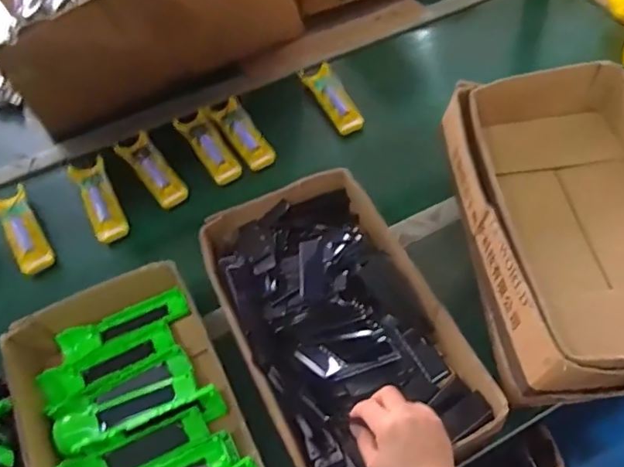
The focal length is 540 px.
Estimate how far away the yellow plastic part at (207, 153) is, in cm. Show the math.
Opposite edges: (187, 116), (235, 181)
True span ≈ 13.5 cm
Span in pixels = √((235 − 187)² + (181 − 116)²) = 81 px
Distance = focal length × true span / span in pixels = 540 × 13.5 / 81 = 90.0 cm
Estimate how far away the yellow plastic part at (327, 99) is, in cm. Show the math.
Opposite edges: (311, 67), (357, 132)
True span ≈ 14.2 cm
Span in pixels = √((357 − 311)² + (132 − 67)²) = 80 px
Distance = focal length × true span / span in pixels = 540 × 14.2 / 80 = 95.8 cm
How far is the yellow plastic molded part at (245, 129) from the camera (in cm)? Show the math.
Opposite edges: (221, 103), (266, 168)
True span ≈ 13.5 cm
Span in pixels = √((266 − 221)² + (168 − 103)²) = 79 px
Distance = focal length × true span / span in pixels = 540 × 13.5 / 79 = 92.3 cm
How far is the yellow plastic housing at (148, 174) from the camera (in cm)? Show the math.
Opposite edges: (128, 139), (182, 203)
True span ≈ 13.6 cm
Span in pixels = √((182 − 128)² + (203 − 139)²) = 84 px
Distance = focal length × true span / span in pixels = 540 × 13.6 / 84 = 87.4 cm
